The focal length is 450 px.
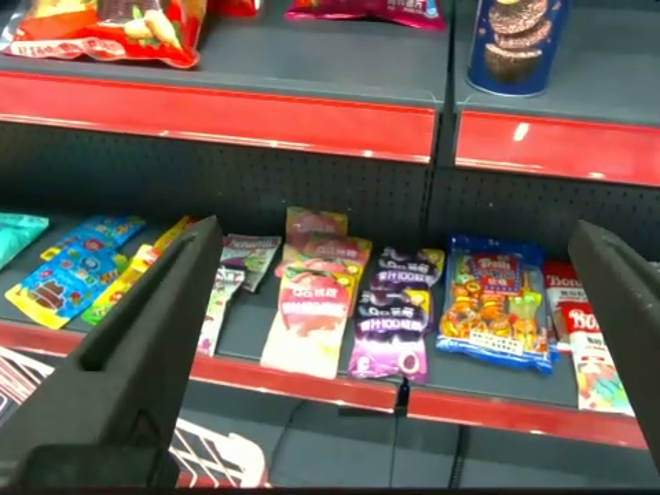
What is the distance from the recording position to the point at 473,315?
2.090 ft

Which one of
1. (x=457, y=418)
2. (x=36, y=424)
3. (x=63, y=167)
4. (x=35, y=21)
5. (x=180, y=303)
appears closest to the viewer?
(x=36, y=424)

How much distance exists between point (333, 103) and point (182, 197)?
56.9cm

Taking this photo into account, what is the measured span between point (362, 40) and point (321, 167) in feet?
1.036

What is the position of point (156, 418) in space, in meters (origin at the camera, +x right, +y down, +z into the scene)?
(-0.032, 0.032, 0.087)

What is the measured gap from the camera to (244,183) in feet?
2.569

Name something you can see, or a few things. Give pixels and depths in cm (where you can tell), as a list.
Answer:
- candy packets (318, 296): 67.2 cm
- cart (223, 447)

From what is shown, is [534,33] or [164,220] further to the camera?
[164,220]

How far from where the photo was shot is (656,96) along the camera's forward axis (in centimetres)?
31.1

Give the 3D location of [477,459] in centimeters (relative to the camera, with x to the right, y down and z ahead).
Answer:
(31.1, 44.4, 90.3)

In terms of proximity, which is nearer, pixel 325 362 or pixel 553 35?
pixel 553 35

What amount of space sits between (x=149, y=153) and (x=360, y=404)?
0.534 metres

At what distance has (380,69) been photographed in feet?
1.178

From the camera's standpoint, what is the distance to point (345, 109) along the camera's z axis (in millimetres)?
326

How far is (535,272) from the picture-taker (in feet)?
2.275

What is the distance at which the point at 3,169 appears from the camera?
34.18 inches

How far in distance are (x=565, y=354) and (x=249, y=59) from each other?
0.561 m

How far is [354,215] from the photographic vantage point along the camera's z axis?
785mm
